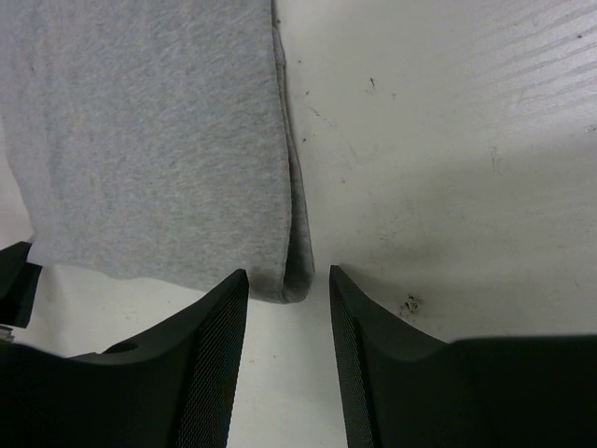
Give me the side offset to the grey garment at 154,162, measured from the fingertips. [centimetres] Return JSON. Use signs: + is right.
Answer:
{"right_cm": -8.2}
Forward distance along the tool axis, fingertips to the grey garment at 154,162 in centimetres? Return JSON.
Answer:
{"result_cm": 9.0}
